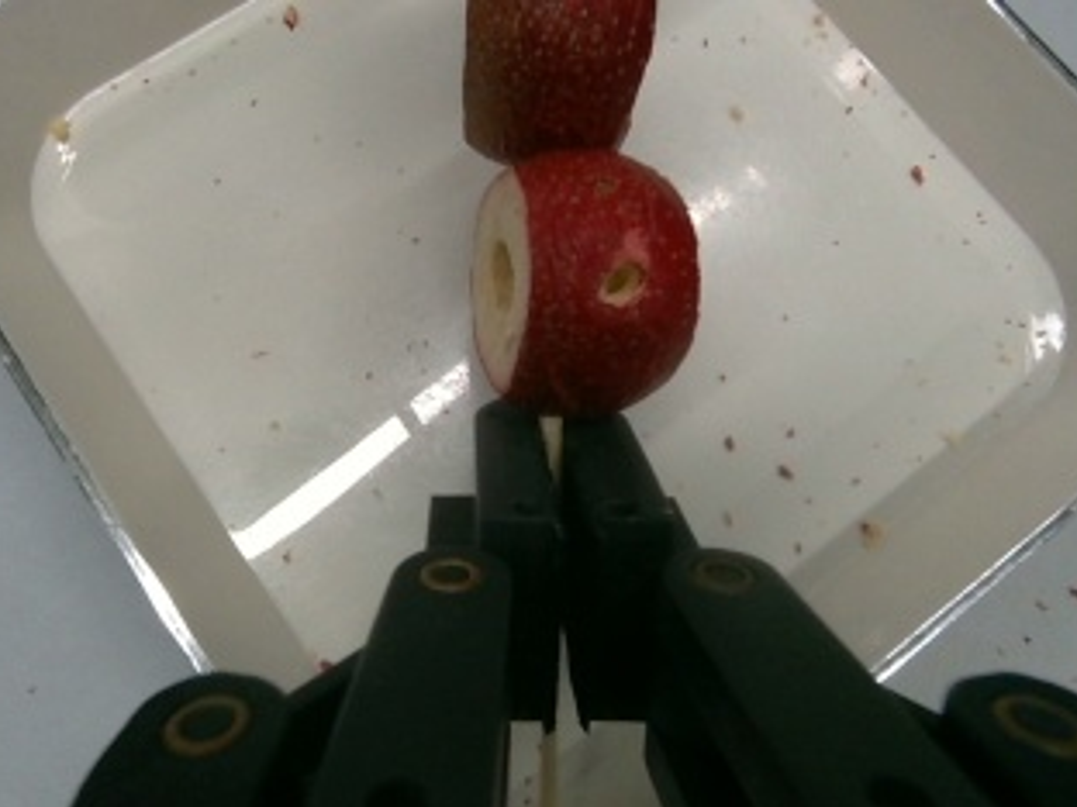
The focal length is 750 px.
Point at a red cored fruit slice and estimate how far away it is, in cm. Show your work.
Position in the image: (585, 267)
Opposite edges: (586, 153), (586, 415)
Size in the image = 415 − 153 = 262 px
Actual size ≈ 3.1 cm
Distance from the camera = focal length × actual size ÷ size in the image = 750 × 3.1 ÷ 262 = 8.9 cm
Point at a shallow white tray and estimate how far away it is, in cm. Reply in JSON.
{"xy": [198, 177], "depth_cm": 12.2}
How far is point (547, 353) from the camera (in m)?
0.09
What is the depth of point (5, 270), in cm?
10.9
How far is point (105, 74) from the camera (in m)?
0.12
